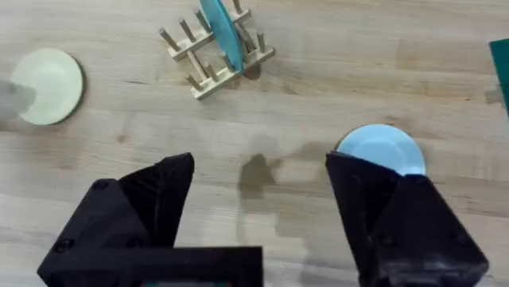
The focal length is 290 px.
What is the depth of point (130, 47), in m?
0.43
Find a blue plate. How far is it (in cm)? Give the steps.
Pixel: (378, 147)
Edges: (349, 133), (424, 160)
Size in pixels = sqrt((424 - 349)^2 + (160 - 133)^2) = 80 px
Real size ≈ 10.0 cm
Depth = focal length * real size / size in pixels = 290 * 10.0 / 80 = 36.2 cm
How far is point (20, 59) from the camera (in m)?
0.44
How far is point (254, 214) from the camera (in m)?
0.39
